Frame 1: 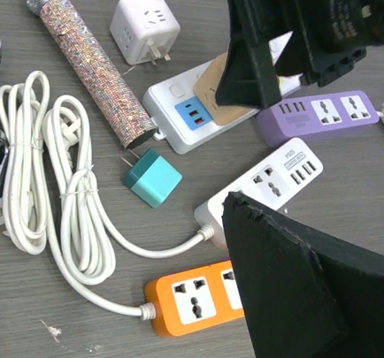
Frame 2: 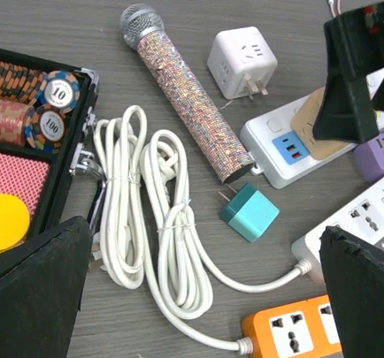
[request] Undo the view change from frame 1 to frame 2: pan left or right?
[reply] right
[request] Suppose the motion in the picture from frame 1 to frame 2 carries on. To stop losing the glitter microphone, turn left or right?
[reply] right
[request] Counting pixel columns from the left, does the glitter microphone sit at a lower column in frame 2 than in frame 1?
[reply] no
